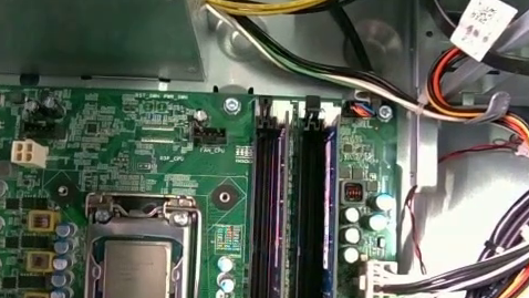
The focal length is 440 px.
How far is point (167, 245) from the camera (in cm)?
19.7
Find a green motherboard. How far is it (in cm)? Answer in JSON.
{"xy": [0, 163], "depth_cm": 19.8}
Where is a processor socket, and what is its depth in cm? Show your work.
Location: (136, 277)
Endpoints: (103, 278), (169, 278)
Apparent size = 169 - 103 = 66 px
Physical size ~ 2.9 cm
Distance = focal length * physical size / apparent size = 440 * 2.9 / 66 = 19.3 cm
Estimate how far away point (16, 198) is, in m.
0.202
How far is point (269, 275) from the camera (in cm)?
19.9
